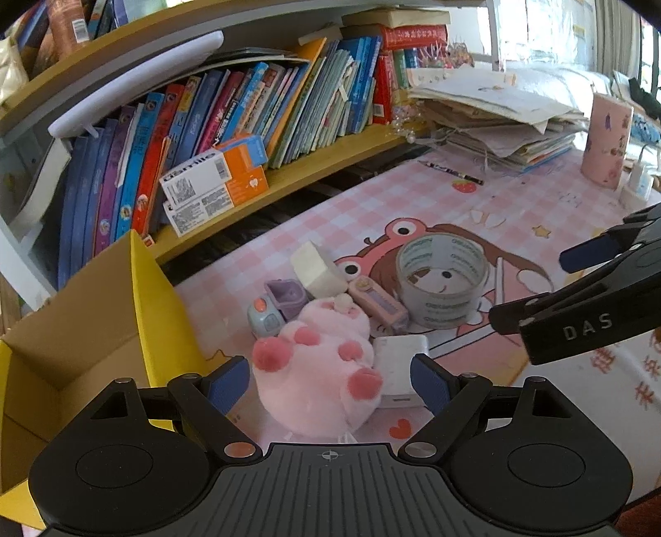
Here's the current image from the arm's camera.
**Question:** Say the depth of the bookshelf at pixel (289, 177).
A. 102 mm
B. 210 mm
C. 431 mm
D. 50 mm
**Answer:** C. 431 mm

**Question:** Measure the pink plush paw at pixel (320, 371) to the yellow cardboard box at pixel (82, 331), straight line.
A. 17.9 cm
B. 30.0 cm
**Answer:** B. 30.0 cm

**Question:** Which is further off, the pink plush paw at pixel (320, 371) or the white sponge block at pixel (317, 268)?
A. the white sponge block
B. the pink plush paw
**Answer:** A. the white sponge block

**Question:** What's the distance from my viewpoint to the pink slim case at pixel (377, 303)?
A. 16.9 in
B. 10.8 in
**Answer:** B. 10.8 in

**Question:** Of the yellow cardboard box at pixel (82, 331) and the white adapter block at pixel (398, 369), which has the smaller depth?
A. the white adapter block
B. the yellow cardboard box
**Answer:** A. the white adapter block

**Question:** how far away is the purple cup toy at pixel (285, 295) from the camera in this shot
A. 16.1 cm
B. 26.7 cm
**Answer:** B. 26.7 cm

